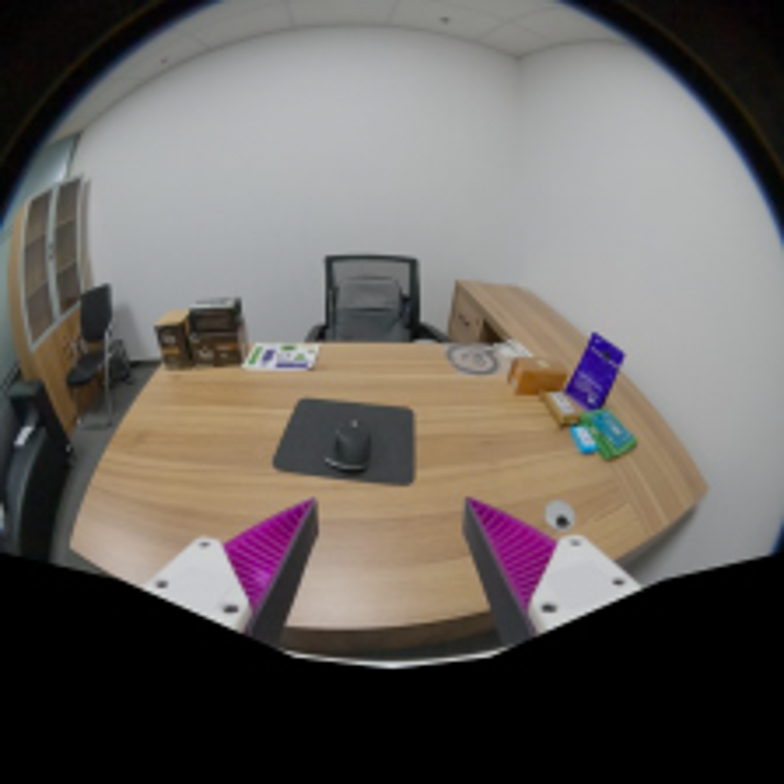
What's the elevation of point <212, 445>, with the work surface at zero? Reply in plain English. Measured up from the work surface, point <212, 445> is at 0.0 cm.
